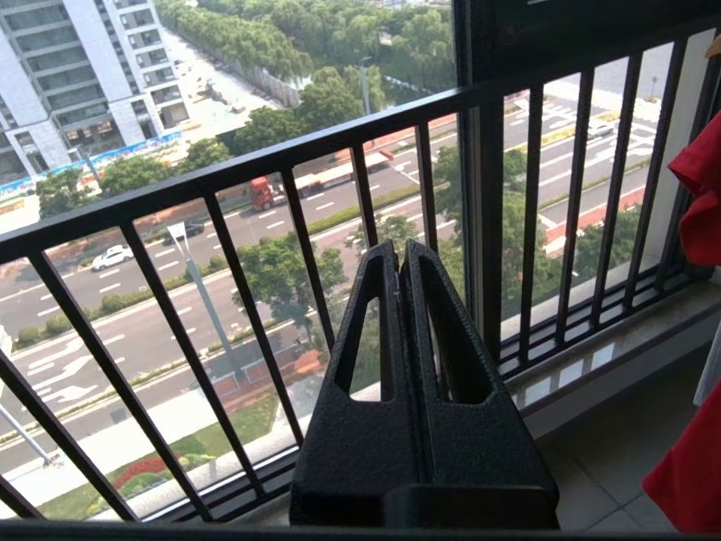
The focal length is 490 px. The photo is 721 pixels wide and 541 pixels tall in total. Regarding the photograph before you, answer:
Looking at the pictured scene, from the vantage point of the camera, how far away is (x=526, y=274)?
126.4 centimetres

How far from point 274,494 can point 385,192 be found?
796 mm

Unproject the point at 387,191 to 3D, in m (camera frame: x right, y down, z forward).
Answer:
(0.054, -0.161, 0.998)

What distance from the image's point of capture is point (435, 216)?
42.68 inches

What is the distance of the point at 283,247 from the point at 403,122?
328mm

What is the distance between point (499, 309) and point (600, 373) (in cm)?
42.7

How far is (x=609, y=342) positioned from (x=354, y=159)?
3.254 feet

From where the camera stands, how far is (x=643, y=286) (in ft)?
4.922

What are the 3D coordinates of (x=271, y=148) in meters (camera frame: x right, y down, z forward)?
(-0.155, -0.211, 0.845)

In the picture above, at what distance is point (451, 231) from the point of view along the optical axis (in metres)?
1.121

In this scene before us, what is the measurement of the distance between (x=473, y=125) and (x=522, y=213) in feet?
0.926

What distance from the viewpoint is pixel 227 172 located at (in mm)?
824

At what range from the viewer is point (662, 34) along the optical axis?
106.0cm

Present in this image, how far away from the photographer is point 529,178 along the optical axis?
1.129 meters

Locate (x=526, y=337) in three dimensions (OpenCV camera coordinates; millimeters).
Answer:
(462, 188, 1370)

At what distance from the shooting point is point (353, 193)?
97.3 cm

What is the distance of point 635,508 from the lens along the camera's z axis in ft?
4.326
